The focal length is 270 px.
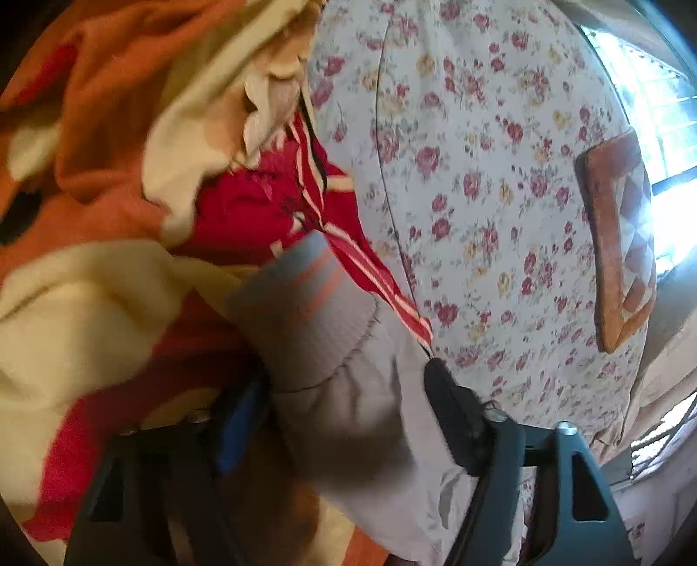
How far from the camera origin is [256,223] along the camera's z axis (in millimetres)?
151

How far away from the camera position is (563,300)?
12.19 inches

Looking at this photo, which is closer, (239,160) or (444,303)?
(239,160)

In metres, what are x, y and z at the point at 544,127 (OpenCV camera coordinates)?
(0.245, -0.206, 0.221)

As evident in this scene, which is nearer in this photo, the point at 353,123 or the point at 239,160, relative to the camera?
the point at 239,160

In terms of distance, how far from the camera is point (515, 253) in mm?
274

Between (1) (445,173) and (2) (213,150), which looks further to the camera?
(1) (445,173)

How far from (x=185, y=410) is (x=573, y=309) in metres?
0.49

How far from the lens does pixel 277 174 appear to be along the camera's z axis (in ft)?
0.56

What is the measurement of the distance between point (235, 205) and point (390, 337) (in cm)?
11.3

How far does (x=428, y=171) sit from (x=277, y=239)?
0.16m

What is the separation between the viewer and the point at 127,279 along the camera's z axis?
0.226 feet

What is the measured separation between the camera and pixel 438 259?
10.25 inches

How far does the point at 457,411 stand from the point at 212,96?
0.623 ft

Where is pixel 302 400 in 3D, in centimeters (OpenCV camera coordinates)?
(-1.8, 4.3, 9.8)

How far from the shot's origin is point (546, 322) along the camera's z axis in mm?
316

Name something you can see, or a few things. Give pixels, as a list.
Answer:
- orange checked cushion (619, 235)

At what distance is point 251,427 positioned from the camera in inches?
3.13
